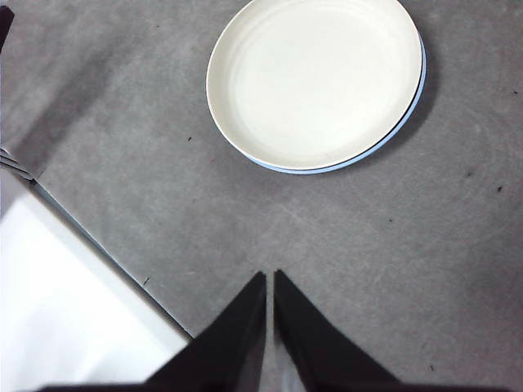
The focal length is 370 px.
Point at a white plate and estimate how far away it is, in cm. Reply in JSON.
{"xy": [315, 77], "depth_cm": 37.0}
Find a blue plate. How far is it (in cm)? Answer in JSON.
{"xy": [412, 107], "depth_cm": 31.7}
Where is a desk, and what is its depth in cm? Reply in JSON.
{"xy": [409, 261], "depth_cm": 29.7}
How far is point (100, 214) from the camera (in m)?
0.411
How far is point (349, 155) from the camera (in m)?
0.326
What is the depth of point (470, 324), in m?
0.273
